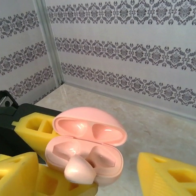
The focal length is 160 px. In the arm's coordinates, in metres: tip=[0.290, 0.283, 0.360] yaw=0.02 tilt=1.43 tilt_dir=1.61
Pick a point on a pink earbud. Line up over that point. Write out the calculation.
Pink earbud: at (79, 169)
Where the gripper would land: (87, 160)
Offset right in the image ≈ -0.003 m
Offset up in the image ≈ -0.011 m
Image right, in the arm's axes = (cos(yaw), sin(yaw)) = (cos(0.02), sin(0.02)) = (1.000, 0.020)
Image up, in the arm's axes = (-sin(yaw), cos(yaw)) = (-0.020, 1.000)
Move = offset right * image right + offset up * image up = -0.003 * (1.000, 0.020) + (-0.011) * (-0.020, 1.000) = (-0.003, -0.011) m
New position = tip + move = (0.290, 0.283) + (-0.003, -0.011) = (0.287, 0.272) m
Length of the move = sqrt((-0.003)^2 + (-0.011)^2) = 0.011 m
Lined up before moving (within 0.02 m)? 0.011 < 0.02, so yes
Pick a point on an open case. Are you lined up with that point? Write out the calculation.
Open case: at (90, 127)
Where the gripper would land: (87, 160)
Offset right in the image ≈ 0.003 m
Offset up in the image ≈ 0.016 m
Image right, in the arm's axes = (cos(yaw), sin(yaw)) = (cos(0.02), sin(0.02)) = (1.000, 0.020)
Image up, in the arm's axes = (-sin(yaw), cos(yaw)) = (-0.020, 1.000)
Move = offset right * image right + offset up * image up = 0.003 * (1.000, 0.020) + 0.016 * (-0.020, 1.000) = (0.003, 0.016) m
New position = tip + move = (0.290, 0.283) + (0.003, 0.016) = (0.293, 0.299) m
Length of the move = sqrt(0.003^2 + 0.016^2) = 0.016 m
Lined up (within 0.02 m)? 0.016 < 0.02, so yes
